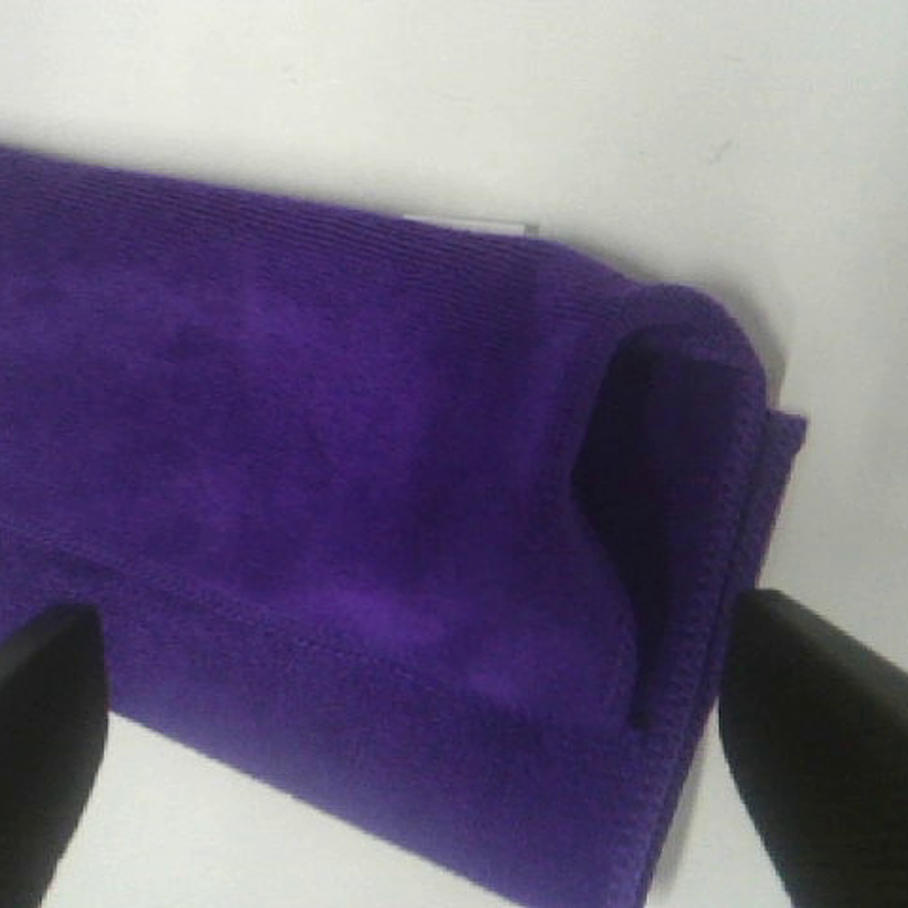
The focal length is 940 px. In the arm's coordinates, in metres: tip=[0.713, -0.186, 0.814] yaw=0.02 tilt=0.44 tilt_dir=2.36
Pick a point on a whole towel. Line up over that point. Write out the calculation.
Whole towel: at (409, 500)
Spot straight below the gripper: (497, 573)
Error right in the picture ~ -0.018 m
Error up in the picture ~ 0.012 m
Picture right, in the arm's axes = (cos(yaw), sin(yaw)) = (cos(0.02), sin(0.02)) = (1.000, 0.020)
Picture up, in the arm's axes = (-sin(yaw), cos(yaw)) = (-0.020, 1.000)
Move = error right * picture right + error up * picture up = -0.018 * (1.000, 0.020) + 0.012 * (-0.020, 1.000) = (-0.018, 0.012) m
New position = tip + move = (0.713, -0.186) + (-0.018, 0.012) = (0.695, -0.174) m
Length of the move = sqrt((-0.018)**2 + 0.012**2) = 0.022 m
Lined up to begin with (within 0.02 m)? 0.022 >= 0.02, so no
